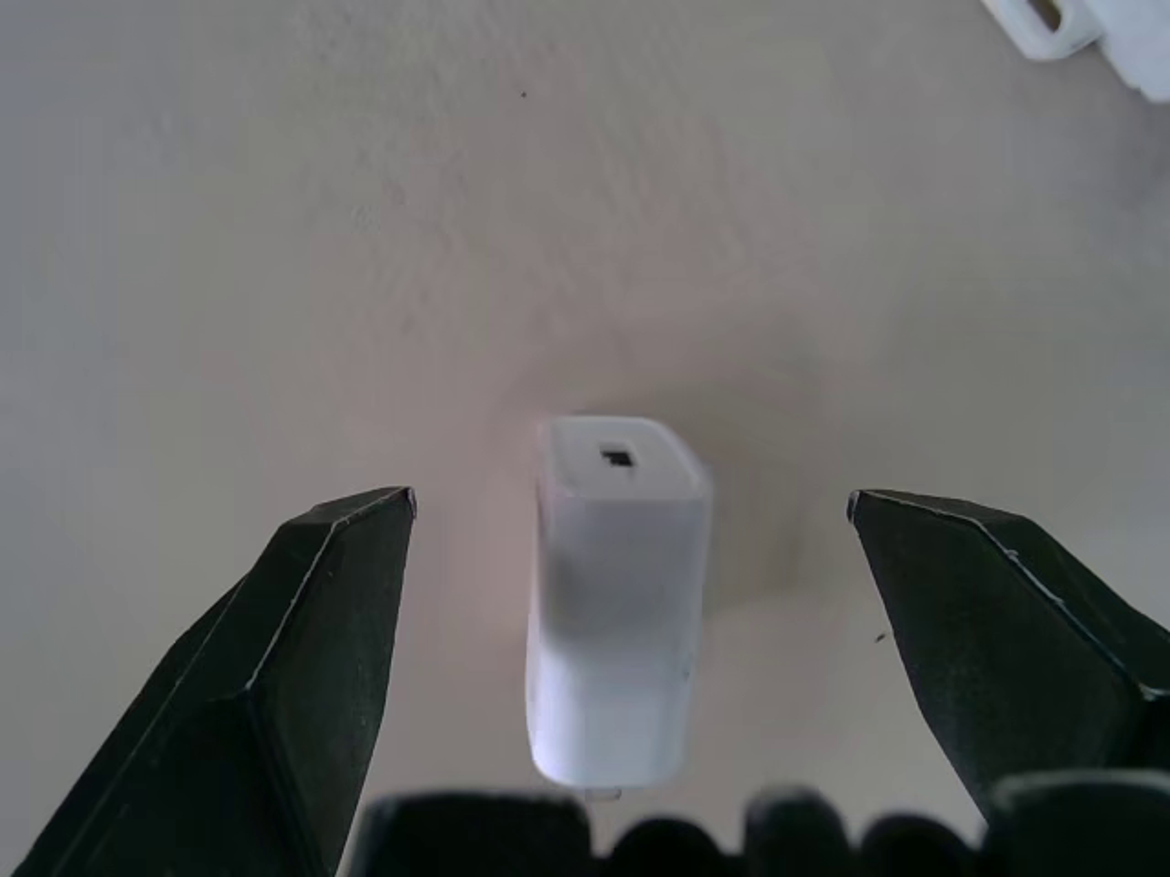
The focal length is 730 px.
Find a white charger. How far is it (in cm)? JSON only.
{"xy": [620, 594], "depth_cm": 9.7}
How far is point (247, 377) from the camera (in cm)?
11.7
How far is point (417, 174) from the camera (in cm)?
11.2
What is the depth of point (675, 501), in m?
0.092
